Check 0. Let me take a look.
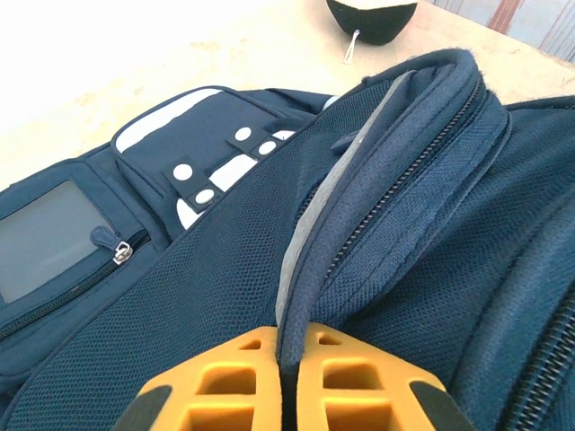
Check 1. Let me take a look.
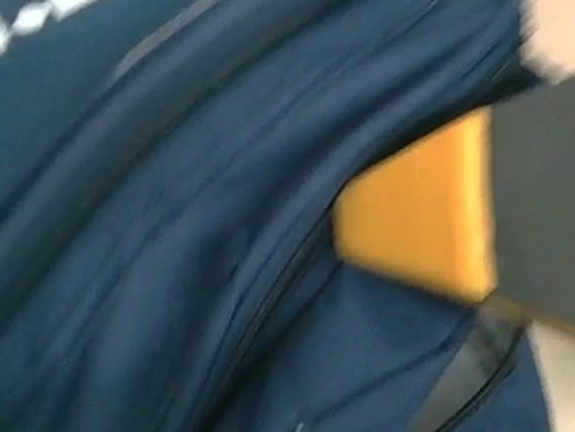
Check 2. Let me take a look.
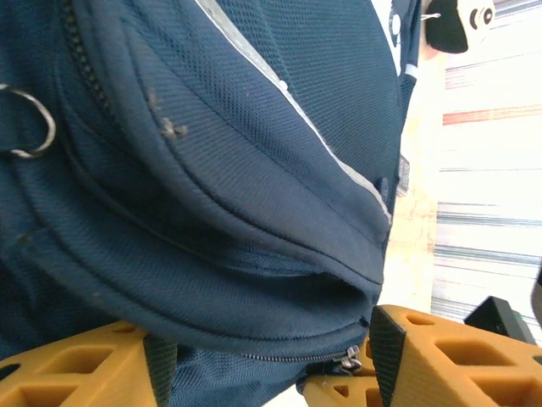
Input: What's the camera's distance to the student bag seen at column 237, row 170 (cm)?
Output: 7.5 centimetres
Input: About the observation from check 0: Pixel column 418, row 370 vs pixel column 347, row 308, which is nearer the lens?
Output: pixel column 418, row 370
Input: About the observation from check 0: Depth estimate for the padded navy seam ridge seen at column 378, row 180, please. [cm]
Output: 9.1 centimetres
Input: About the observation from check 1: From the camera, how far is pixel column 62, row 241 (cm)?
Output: 17.6 centimetres
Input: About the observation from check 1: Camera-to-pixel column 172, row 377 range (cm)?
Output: 16.7 centimetres
